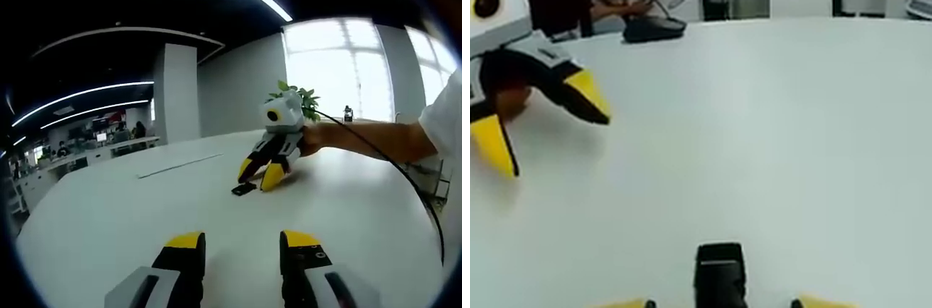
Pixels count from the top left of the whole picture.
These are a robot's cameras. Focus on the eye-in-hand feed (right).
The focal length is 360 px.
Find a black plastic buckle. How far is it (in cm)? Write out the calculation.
Position in the image: (720, 283)
Opposite edges: (694, 287), (745, 284)
Size in the image = √((745 − 694)² + (287 − 284)²) = 51 px
Actual size ≈ 2.1 cm
Depth = focal length × actual size ÷ size in the image = 360 × 2.1 ÷ 51 = 14.8 cm
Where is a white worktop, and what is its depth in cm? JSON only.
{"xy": [897, 170], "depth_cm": 23.1}
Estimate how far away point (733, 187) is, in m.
0.22
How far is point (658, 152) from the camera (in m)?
0.26
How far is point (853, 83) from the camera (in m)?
0.38
